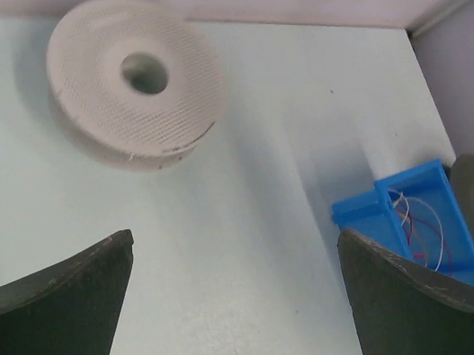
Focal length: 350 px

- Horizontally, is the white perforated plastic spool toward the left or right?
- left
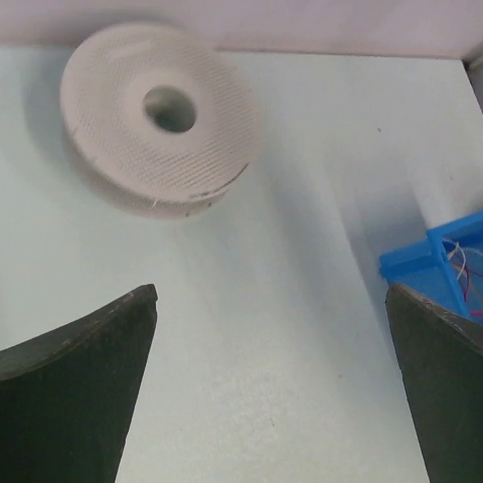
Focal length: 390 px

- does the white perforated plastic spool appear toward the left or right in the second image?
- left
